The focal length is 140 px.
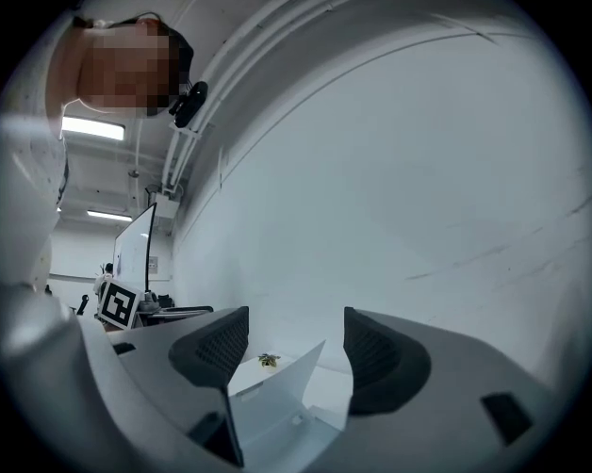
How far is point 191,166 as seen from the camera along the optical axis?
7.436 feet

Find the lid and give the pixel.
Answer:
(271, 396)

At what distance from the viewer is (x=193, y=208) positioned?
1.989 metres

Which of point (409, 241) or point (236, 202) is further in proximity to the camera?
point (236, 202)

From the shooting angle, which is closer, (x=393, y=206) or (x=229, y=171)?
(x=393, y=206)

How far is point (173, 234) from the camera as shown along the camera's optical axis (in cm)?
355.7

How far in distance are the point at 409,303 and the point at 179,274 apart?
146.24 inches

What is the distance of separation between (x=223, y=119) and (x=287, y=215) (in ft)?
6.809

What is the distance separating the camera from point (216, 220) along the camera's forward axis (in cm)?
126.5

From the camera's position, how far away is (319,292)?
0.525 metres

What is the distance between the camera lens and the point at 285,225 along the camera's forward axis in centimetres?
67.9

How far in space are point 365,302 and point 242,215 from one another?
0.876 metres

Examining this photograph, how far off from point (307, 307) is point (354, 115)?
0.860 m

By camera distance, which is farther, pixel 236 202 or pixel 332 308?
pixel 236 202

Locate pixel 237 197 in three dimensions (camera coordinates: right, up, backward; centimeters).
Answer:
(-45.6, 30.4, -103.3)

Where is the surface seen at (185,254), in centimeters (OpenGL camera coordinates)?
(-201.0, -33.4, -218.3)

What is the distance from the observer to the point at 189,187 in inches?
93.62

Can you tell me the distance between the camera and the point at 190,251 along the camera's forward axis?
6.223 feet
